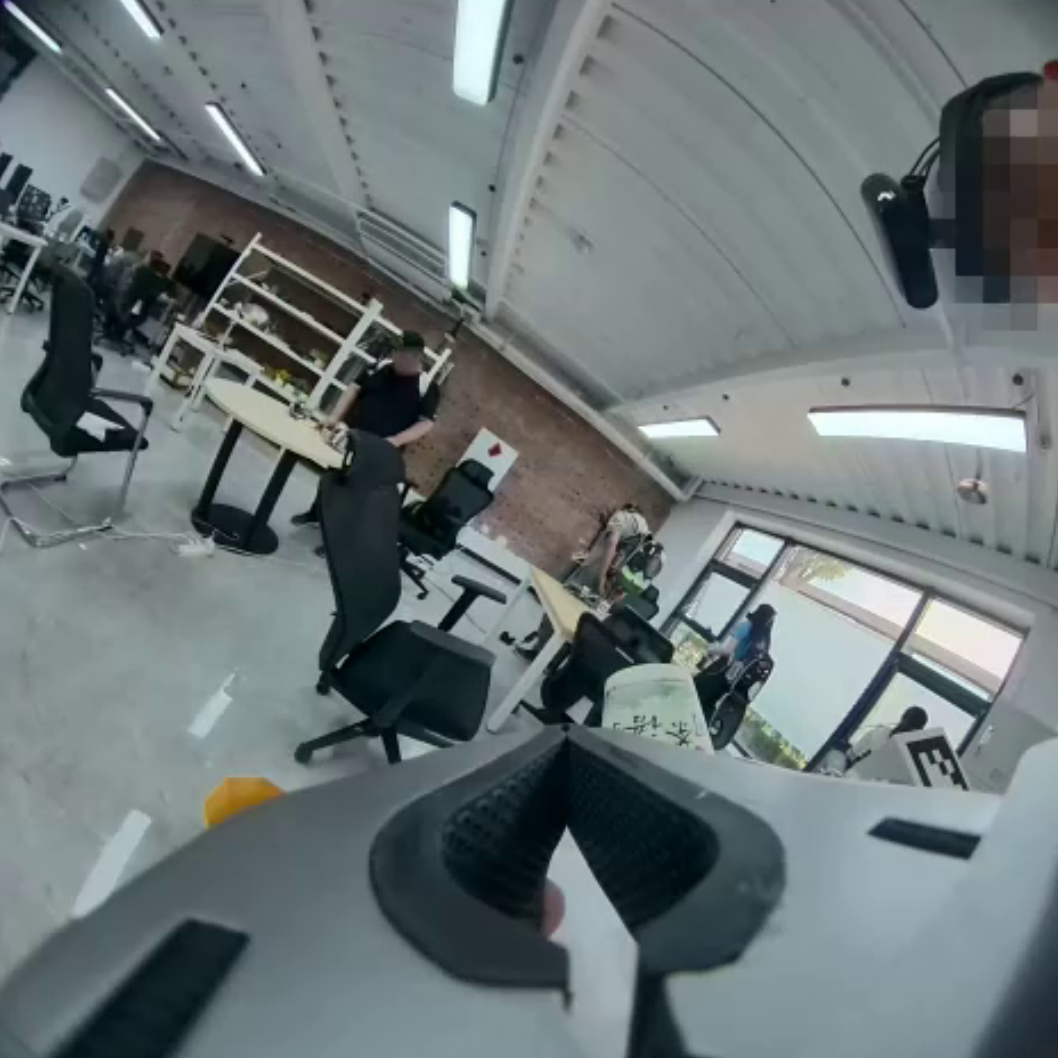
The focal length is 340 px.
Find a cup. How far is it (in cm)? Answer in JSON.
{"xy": [653, 705], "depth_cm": 16.7}
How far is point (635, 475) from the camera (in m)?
5.24
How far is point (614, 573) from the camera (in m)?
2.59
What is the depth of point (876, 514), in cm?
261.1
